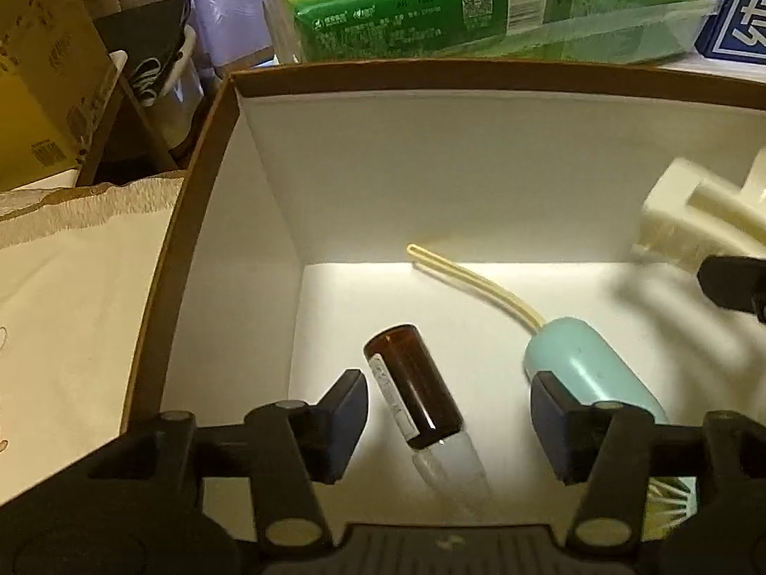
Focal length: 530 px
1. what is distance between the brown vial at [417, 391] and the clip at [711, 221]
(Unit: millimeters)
120
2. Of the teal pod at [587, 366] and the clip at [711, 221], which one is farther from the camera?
teal pod
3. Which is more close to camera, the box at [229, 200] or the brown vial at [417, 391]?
box
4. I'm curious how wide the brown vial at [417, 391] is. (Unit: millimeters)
23
